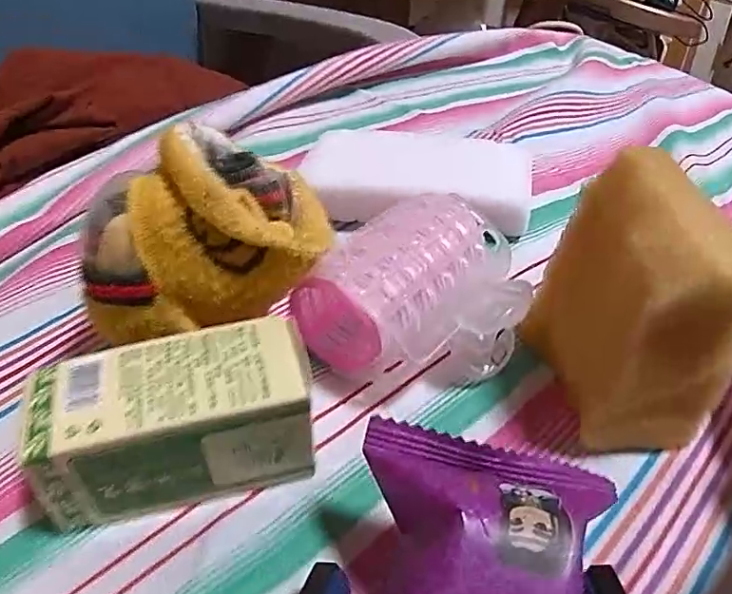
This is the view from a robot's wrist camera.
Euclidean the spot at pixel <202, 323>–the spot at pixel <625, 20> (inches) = 65.6
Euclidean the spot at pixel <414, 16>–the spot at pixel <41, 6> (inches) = 21.9
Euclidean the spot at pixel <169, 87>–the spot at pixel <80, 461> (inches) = 17.5
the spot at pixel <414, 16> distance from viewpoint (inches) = 33.5
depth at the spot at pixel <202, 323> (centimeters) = 15.5
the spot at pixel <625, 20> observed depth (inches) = 55.5
